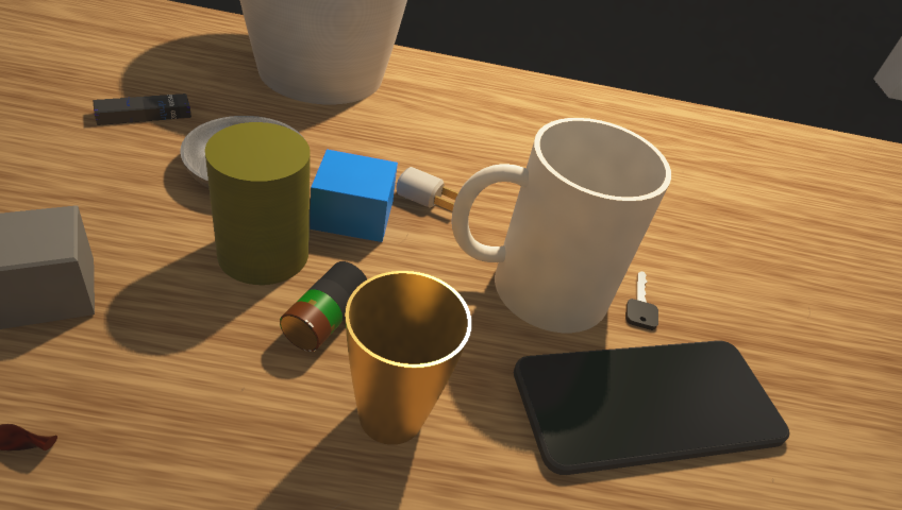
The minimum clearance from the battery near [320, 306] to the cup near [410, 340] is 3 centimetres.
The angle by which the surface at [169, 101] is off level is 2°.
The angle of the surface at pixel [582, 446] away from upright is 90°.
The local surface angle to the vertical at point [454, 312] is 5°.
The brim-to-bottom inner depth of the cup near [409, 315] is 8 centimetres.
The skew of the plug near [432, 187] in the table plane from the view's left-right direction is 25°.
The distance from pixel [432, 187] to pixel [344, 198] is 7 centimetres.
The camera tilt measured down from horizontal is 43°.
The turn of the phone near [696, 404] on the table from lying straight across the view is 12°.
